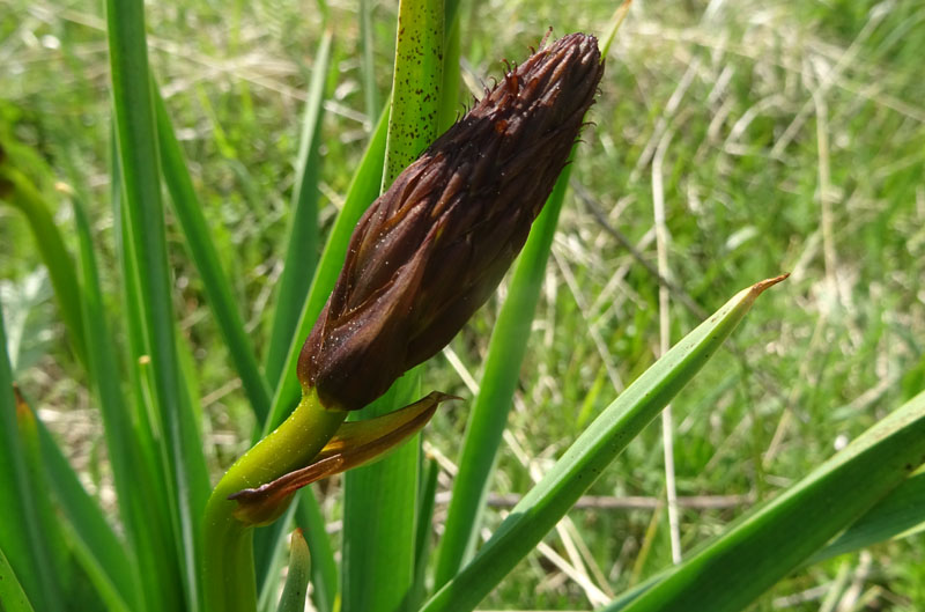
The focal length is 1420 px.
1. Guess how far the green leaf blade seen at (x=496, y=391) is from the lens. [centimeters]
Estimated at 25.2 cm.
